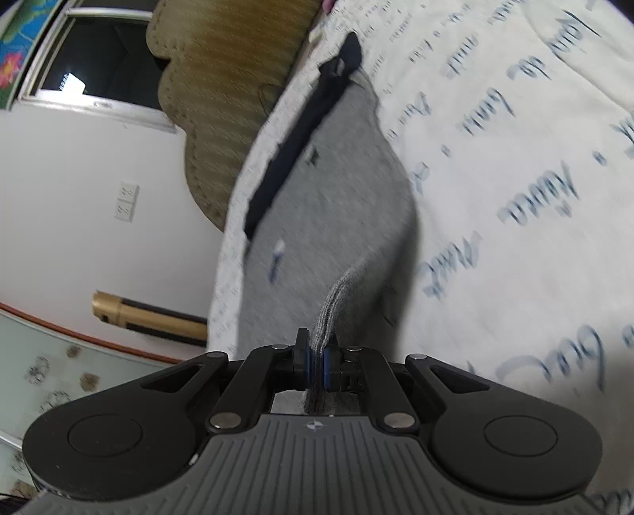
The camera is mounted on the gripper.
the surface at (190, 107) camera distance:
106.4 centimeters
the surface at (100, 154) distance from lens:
101.9 centimeters
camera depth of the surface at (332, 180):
31.3 centimeters
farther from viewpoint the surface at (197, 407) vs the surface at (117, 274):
The surface at (117, 274)
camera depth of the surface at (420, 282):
16.4 centimeters
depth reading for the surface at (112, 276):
116.9 centimeters
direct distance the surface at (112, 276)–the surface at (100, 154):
58.2 centimeters
